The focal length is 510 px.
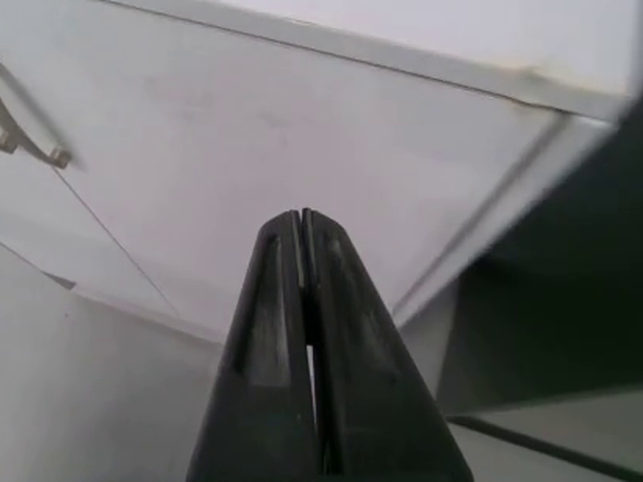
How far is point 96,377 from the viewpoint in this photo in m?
0.972

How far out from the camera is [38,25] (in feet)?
0.757

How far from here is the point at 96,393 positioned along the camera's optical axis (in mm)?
962

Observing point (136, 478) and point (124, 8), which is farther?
point (136, 478)

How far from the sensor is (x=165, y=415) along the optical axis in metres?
0.966

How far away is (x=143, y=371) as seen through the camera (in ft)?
3.225

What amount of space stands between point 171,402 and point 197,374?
7.5 cm

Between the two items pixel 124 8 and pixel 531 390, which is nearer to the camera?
pixel 124 8

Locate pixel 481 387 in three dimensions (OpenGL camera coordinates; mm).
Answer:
(235, -220, -788)

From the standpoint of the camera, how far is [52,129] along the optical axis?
0.330m

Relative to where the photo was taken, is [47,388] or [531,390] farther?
[47,388]

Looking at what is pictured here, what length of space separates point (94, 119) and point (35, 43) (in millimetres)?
65

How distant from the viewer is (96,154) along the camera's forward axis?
1.143 feet

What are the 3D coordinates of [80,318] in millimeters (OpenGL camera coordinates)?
(-503, -161, -1006)

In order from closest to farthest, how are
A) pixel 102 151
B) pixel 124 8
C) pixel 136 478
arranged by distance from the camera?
1. pixel 124 8
2. pixel 102 151
3. pixel 136 478

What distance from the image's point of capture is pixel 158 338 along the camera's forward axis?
1.009 metres

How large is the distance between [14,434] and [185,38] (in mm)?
1024

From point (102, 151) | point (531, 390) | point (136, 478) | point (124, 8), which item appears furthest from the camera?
point (136, 478)

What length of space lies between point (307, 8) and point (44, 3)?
0.120 metres

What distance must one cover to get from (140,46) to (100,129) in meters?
0.105

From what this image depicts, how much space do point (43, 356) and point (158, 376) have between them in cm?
24.5

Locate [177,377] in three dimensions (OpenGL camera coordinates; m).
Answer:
(-0.291, -0.275, -0.990)

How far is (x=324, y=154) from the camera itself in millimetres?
267
